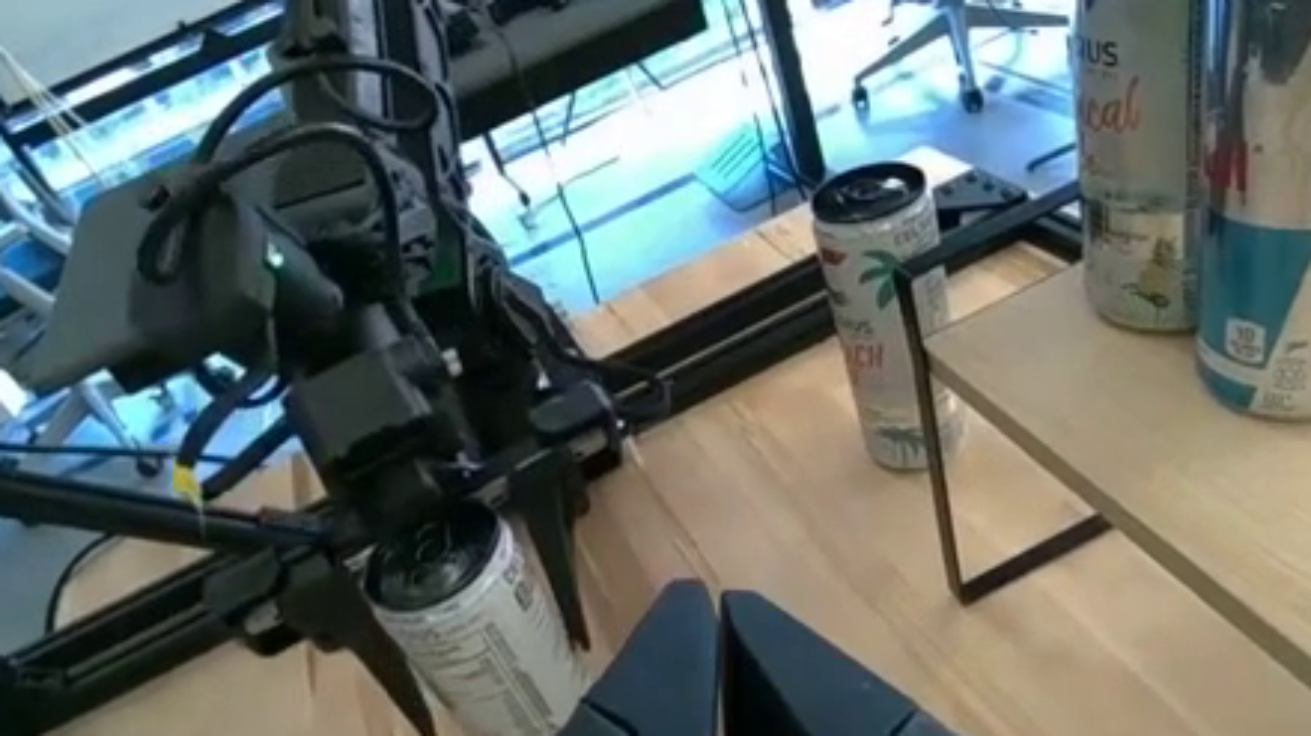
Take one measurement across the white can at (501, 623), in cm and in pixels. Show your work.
Actual size ≈ 5.7 cm
Opposite edges: (421, 677), (547, 593)
Apparent size = sqrt((547 - 421)^2 + (677 - 593)^2) = 151 px
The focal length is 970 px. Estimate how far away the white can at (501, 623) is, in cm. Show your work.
Distance from the camera = focal length * actual size / apparent size = 970 * 5.7 / 151 = 36.6 cm
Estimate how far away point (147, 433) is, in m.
2.90
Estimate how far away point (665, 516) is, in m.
0.56
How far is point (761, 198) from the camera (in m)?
2.69
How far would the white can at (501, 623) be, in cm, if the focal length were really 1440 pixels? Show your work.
Distance from the camera = focal length * actual size / apparent size = 1440 * 5.7 / 151 = 54.4 cm
